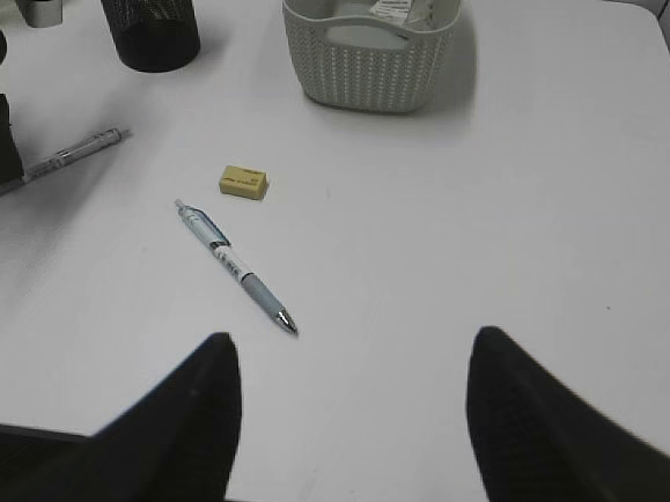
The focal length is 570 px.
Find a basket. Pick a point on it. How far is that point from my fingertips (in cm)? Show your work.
Where the fingertips would meet: pixel (358, 375), depth ≈ 12.1 cm
Basket: pixel (373, 63), depth ≈ 46.0 cm
Ahead = object depth − fingertip depth = 46.0 − 12.1 = 33.9 cm
Right of the fingertips ≈ 0.9 cm
Down from the fingertips ≈ -18.2 cm
Straight-line distance = √(ahead² + right² + down²) = √(33.9² + 0.9² + (-18.2)²) = 38.5 cm
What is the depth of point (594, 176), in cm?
47.5
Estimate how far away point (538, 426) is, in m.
0.084
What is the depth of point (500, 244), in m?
0.426
